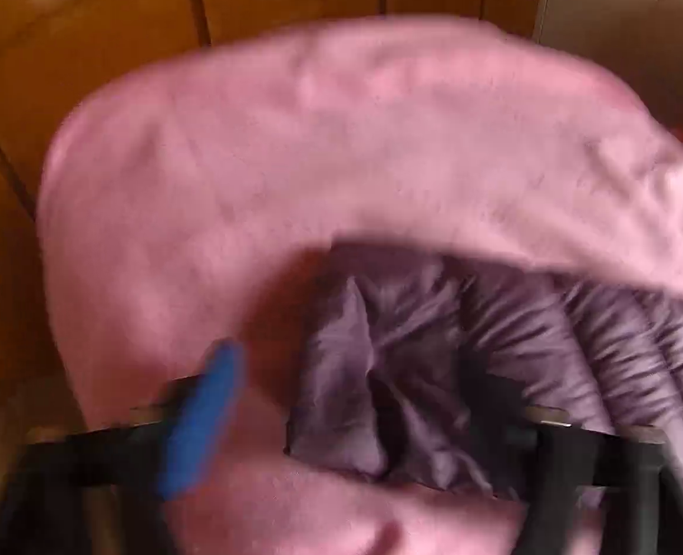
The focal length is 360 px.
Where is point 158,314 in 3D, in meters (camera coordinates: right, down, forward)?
(-0.096, 0.021, 0.175)

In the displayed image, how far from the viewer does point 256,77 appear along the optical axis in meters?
0.281

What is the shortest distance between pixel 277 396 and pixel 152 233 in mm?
129

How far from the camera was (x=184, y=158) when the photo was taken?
232mm

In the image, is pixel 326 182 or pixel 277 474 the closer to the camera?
pixel 277 474

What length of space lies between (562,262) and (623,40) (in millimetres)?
1102

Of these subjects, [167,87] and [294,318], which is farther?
[167,87]

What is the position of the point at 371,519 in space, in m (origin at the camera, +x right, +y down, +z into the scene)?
(0.011, 0.095, 0.119)

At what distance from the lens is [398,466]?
0.410 ft

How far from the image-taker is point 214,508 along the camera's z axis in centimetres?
12.1

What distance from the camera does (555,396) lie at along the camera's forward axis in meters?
0.139

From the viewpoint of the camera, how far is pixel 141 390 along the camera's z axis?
0.492 feet

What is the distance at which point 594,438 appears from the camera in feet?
0.213

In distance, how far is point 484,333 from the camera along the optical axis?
0.161 m

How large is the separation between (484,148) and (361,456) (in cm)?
22.7

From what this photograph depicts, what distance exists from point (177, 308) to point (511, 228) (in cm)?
19.6

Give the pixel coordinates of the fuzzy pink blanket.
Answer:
[288, 143]
